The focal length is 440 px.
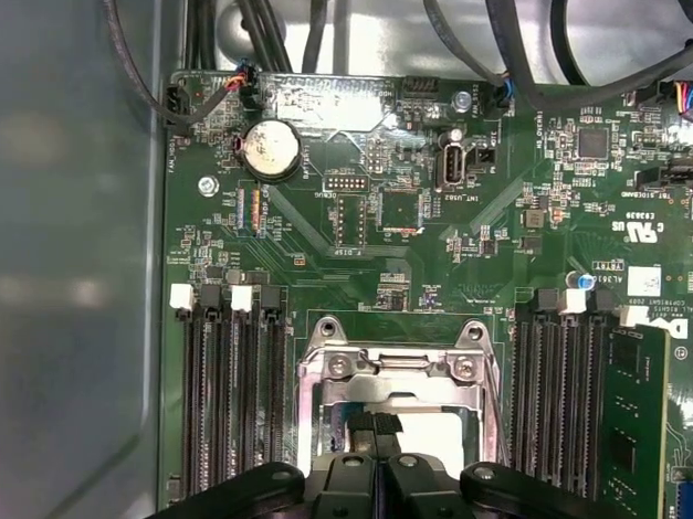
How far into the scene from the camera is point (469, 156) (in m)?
0.163

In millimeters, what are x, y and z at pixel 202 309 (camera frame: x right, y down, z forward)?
(-52, 18, 158)

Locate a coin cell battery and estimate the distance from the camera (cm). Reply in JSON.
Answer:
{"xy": [269, 148], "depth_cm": 16.0}

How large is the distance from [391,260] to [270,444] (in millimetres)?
84

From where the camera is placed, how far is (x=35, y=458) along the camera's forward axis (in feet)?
0.329

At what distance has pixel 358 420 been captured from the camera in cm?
14.5

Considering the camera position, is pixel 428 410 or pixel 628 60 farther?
pixel 628 60

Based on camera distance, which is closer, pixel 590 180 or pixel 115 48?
pixel 115 48

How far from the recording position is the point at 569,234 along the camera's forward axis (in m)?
0.169

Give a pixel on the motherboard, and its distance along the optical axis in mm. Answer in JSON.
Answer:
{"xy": [359, 271], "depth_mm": 167}

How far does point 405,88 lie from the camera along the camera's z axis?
16.6 cm

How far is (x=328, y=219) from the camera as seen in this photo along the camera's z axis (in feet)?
0.546

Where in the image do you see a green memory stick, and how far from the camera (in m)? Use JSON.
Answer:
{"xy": [641, 425], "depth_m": 0.144}

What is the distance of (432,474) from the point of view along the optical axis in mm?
101

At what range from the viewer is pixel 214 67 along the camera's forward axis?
0.594 ft

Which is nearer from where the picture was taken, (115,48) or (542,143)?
(115,48)

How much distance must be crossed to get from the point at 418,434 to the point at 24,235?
13.4 centimetres

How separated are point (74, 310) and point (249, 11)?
0.432 feet

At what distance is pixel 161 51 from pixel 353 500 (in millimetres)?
161

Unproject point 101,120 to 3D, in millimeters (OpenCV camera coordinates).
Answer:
(-70, -40, 125)
